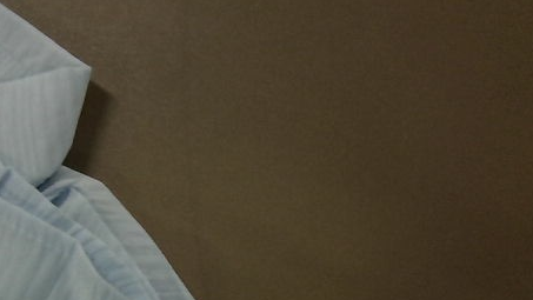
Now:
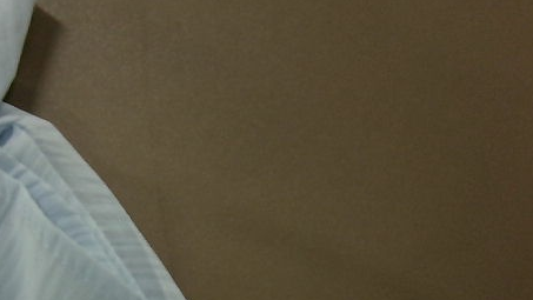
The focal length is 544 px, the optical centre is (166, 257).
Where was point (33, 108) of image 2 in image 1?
[87, 170]
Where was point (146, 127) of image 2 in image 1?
[186, 190]
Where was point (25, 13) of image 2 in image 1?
[81, 90]
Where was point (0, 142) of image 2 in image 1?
[58, 203]
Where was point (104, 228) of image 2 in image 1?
[149, 279]
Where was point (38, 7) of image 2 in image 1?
[91, 82]
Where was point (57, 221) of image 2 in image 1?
[108, 275]
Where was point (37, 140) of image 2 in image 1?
[90, 200]
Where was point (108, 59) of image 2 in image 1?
[152, 129]
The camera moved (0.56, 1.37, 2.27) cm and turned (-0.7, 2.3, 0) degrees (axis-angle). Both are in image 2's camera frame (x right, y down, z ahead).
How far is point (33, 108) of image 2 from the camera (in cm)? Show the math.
Match in image 1: (87, 170)
Lens distortion: small
With the camera's turn undone = (87, 170) rotated by (0.7, -2.3, 0) degrees = (64, 163)
Shift in y = 163 - 108 = 55 px
Pixels from centre = 163 - 257 = -94 px
Depth = (focal length * move down - pixels from centre * move ahead) / shift = (544 * 1.37 - (-94) * 2.27) / 55 = (745.28 - (-213.38)) / 55 = 958.66 / 55 = 17.4 cm
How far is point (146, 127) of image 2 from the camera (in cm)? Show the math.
Match in image 1: (186, 190)
Lens distortion: small
With the camera's turn undone = (186, 190) rotated by (0.7, -2.3, 0) degrees = (164, 183)
Shift in y = 183 - 127 = 56 px
Pixels from centre = 183 - 257 = -74 px
Depth = (focal length * move down - pixels from centre * move ahead) / shift = (544 * 1.37 - (-74) * 2.27) / 56 = (745.28 - (-167.98)) / 56 = 913.26 / 56 = 16.3 cm
